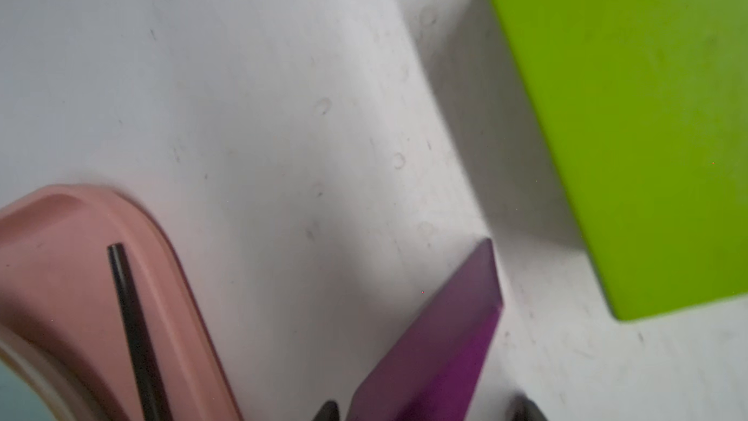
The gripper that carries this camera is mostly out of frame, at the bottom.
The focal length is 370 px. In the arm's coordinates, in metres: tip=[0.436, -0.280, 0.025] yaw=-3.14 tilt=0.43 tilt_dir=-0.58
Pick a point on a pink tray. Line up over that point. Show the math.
Pink tray: at (23, 266)
Going straight down, the gripper lands at: (426, 413)
Gap right in the picture ~ -0.181 m
Gap up in the picture ~ 0.013 m
Picture right, in the arm's axes = (cos(yaw), sin(yaw)) = (cos(-3.14), sin(-3.14)) = (-1.000, -0.002)
Picture up, in the arm's axes = (-sin(yaw), cos(yaw)) = (0.002, -1.000)
Move = gap right * picture right + gap up * picture up = -0.181 * (-1.000, -0.002) + 0.013 * (0.002, -1.000) = (0.181, -0.013) m
New position = tip + move = (0.436, -0.280) + (0.181, -0.013) = (0.617, -0.293) m
Length of the move = sqrt(0.181**2 + (-0.013)**2) = 0.181 m
Lined up already (within 0.02 m)? 0.181 >= 0.02, so no
